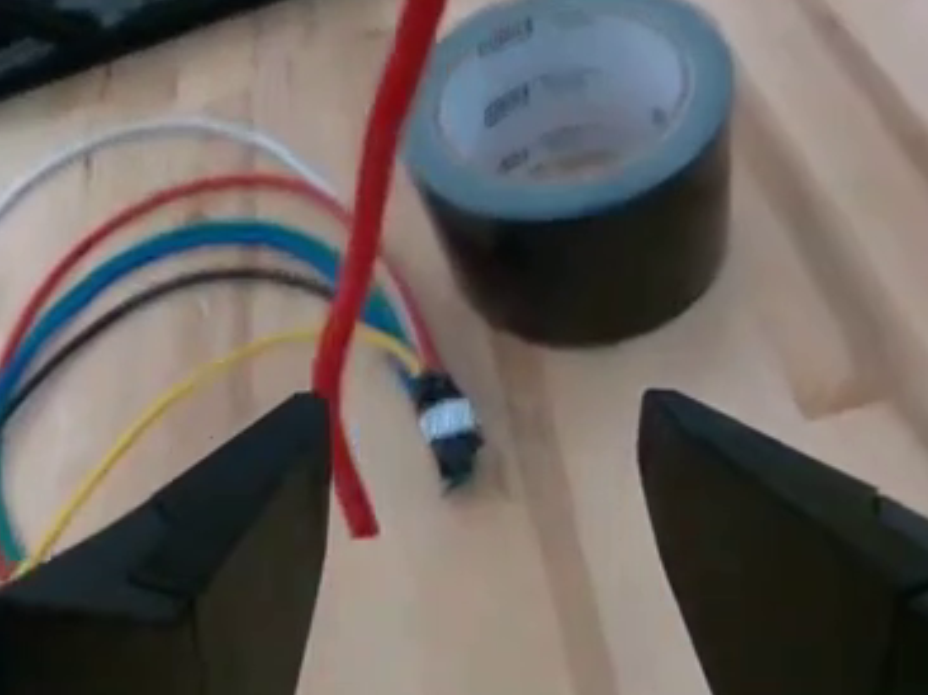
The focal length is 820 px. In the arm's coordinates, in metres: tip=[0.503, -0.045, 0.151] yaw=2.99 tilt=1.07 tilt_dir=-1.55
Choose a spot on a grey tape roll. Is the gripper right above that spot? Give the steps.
Grey tape roll: pixel (564, 130)
Where the gripper would land: (618, 688)
Offset right in the picture ≈ 0.011 m (measured in the arm's xy plane; from this camera angle, the point appears left of the landing spot)
Offset up in the picture ≈ 0.185 m
Picture right, in the arm's axes = (cos(yaw), sin(yaw)) = (cos(2.99), sin(2.99)) = (-0.989, 0.151)
Picture up, in the arm's axes = (-sin(yaw), cos(yaw)) = (-0.151, -0.989)
Move = offset right * picture right + offset up * picture up = 0.011 * (-0.989, 0.151) + 0.185 * (-0.151, -0.989) = (-0.039, -0.181) m
New position = tip + move = (0.503, -0.045) + (-0.039, -0.181) = (0.464, -0.226) m
Distance to move = sqrt((-0.039)^2 + (-0.181)^2) = 0.185 m
Lined up (within 0.02 m)? 0.185 >= 0.02, so no
